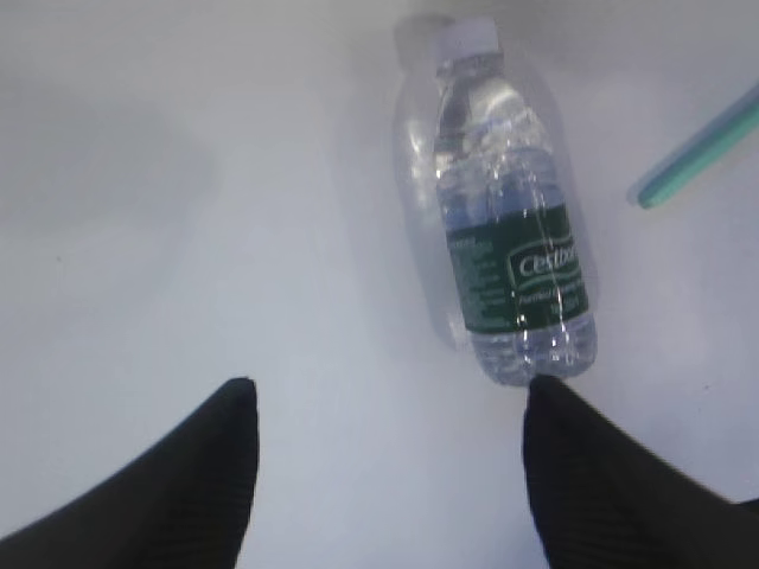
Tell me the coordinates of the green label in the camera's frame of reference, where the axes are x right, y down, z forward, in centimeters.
(6.2, 0.3, 26.3)
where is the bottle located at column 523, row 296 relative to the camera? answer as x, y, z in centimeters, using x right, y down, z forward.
(6.5, 1.4, 26.4)
